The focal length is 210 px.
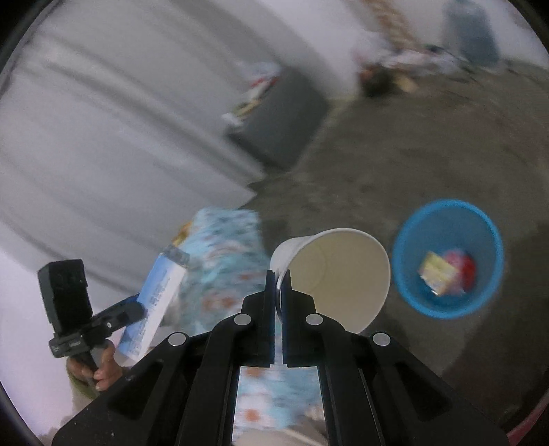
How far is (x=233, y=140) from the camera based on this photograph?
3.933ft

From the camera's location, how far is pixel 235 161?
1.261 m

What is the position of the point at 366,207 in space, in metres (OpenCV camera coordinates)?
(0.338, -0.057, 0.734)

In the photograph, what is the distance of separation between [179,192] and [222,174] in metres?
0.288

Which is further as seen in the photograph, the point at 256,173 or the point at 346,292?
the point at 256,173

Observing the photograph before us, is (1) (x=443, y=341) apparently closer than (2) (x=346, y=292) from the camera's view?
No

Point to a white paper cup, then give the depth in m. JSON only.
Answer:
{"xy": [338, 275], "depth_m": 0.160}

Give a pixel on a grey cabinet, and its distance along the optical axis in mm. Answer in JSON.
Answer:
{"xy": [278, 118], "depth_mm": 1022}

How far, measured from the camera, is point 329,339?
0.067 metres

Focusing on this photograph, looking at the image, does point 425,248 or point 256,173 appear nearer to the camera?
point 425,248

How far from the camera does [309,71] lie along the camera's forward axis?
40.50 inches

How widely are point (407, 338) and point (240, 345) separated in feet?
1.931

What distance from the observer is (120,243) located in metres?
1.123

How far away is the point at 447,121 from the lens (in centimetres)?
57.3

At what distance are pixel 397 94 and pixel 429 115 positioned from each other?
0.927ft

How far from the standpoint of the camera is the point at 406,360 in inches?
2.03

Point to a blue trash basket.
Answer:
[448,258]

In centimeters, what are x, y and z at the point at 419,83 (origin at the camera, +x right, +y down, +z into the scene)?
(73.7, -72.7, 73.3)

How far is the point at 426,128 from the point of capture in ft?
2.113

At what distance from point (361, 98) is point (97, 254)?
1931 millimetres
